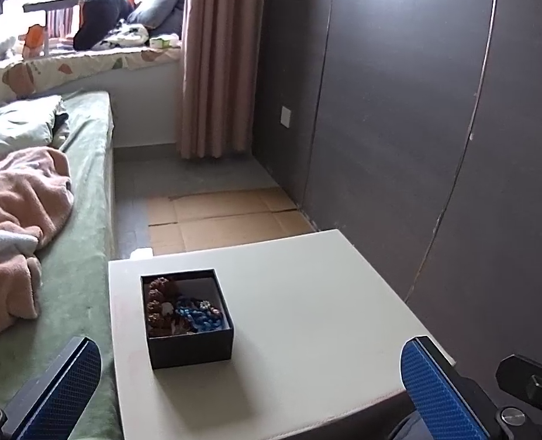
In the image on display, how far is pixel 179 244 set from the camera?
1322mm

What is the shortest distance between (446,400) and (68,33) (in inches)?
105.60

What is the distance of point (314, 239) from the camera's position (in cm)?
66.5

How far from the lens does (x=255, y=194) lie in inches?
67.38

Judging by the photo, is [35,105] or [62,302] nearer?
[62,302]

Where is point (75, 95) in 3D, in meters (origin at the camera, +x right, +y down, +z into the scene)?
(-0.924, -0.607, 1.466)

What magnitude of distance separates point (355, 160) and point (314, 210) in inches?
14.24

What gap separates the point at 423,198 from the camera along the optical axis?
3.007ft

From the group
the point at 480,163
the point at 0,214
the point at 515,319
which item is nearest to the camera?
the point at 0,214

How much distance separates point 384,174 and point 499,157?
0.419 meters

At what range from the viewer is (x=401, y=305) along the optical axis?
527 mm

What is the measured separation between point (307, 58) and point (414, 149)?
0.704 m

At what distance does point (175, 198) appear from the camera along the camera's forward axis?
1613 millimetres

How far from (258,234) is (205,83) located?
836mm

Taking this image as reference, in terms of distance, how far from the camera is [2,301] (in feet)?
1.220

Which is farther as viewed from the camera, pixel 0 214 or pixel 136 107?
pixel 136 107

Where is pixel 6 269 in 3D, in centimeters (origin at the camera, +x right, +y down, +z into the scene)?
(-35.8, 6.4, 39.1)

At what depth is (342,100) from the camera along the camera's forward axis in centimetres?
121.6

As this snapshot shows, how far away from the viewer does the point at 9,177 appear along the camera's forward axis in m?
0.574

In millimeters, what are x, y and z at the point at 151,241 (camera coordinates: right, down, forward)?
(-453, 81, 1319)

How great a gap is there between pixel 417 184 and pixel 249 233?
0.715 m

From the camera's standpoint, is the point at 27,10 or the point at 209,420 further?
the point at 27,10

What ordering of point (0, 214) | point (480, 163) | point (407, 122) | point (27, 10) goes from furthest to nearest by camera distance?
point (27, 10) → point (407, 122) → point (480, 163) → point (0, 214)
